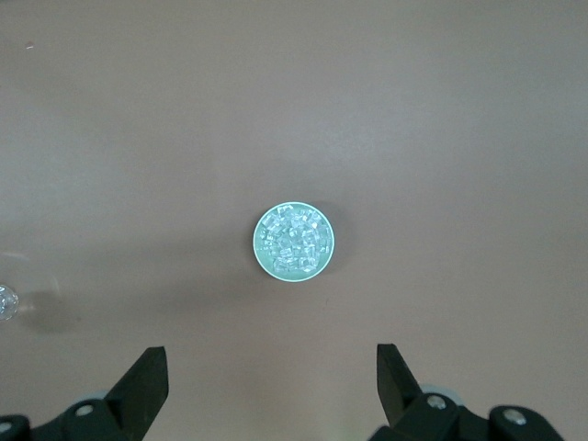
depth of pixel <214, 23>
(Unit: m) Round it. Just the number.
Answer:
0.59
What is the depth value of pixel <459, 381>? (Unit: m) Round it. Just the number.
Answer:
0.68
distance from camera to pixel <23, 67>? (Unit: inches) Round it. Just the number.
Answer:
24
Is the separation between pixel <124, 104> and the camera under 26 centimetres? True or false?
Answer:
false
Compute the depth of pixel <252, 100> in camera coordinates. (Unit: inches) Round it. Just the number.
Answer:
24
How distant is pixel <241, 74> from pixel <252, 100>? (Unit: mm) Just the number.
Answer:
47
